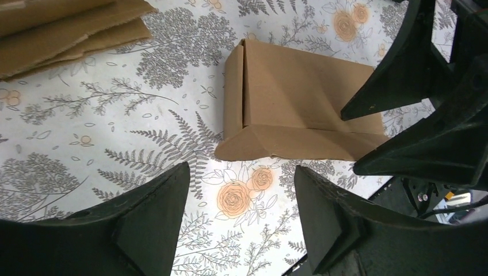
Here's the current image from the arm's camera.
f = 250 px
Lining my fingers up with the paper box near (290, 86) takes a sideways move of 0.05 m right.
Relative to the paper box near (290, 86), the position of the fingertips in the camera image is lower.
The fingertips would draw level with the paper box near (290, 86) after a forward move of 0.12 m.
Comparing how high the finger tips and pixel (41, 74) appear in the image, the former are lower.
